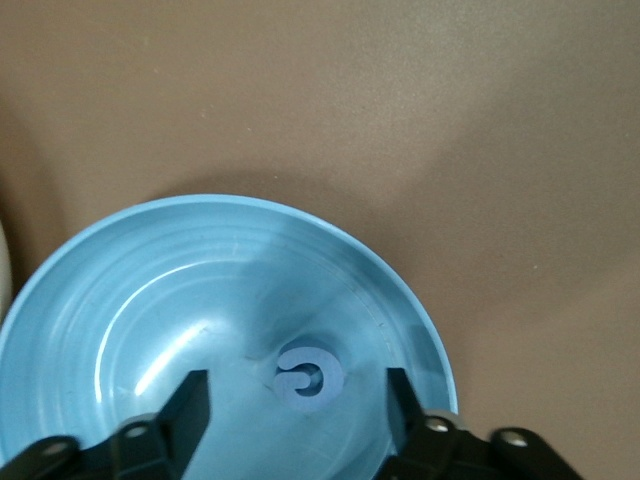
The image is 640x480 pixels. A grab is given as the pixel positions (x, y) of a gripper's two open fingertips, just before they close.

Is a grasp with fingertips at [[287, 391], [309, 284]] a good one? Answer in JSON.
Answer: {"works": false, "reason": "finger_hits_object"}

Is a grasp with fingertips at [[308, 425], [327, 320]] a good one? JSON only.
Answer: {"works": true}

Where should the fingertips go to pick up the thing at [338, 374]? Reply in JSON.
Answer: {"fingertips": [[252, 363], [367, 380]]}

